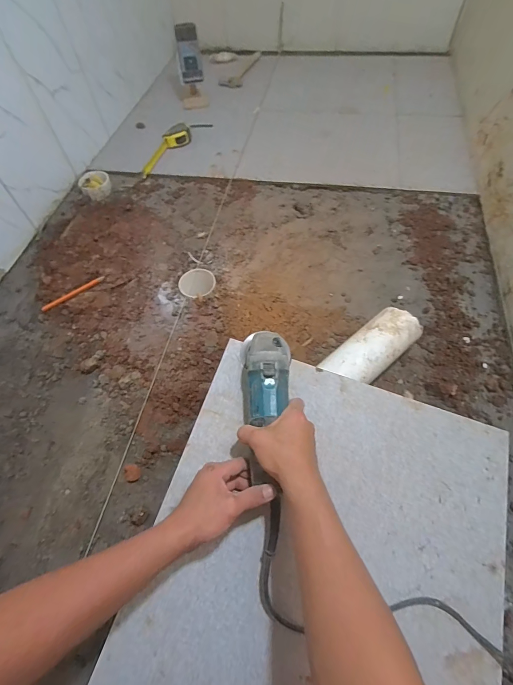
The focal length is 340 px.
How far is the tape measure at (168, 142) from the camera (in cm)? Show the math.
Edges: (142, 172), (190, 132)
Real size across the view ≈ 21.0 cm
Size in the image = √((190 - 142)² + (172 - 132)²) = 62 px
Depth = focal length · real size / size in the image = 340 · 21.0 / 62 = 115.2 cm
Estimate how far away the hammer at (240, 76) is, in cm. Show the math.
Edges: (219, 86), (261, 53)
Real size across the view ≈ 23.1 cm
Size in the image = √((261 - 219)² + (86 - 53)²) = 53 px
Depth = focal length · real size / size in the image = 340 · 23.1 / 53 = 148.2 cm
